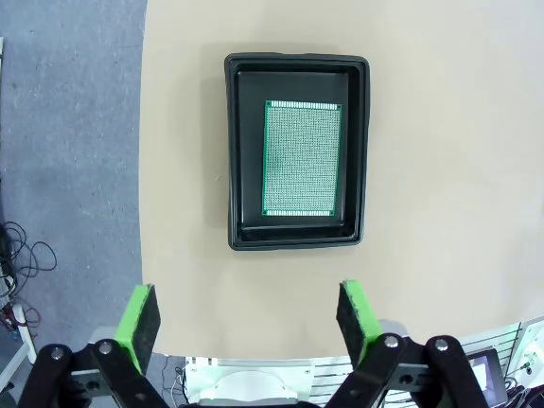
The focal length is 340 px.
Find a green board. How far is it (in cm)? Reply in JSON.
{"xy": [301, 129], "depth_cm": 34.2}
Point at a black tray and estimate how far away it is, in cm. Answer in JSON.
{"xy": [259, 77], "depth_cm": 32.8}
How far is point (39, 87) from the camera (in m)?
1.14
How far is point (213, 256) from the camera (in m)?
0.37
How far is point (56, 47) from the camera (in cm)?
110.6
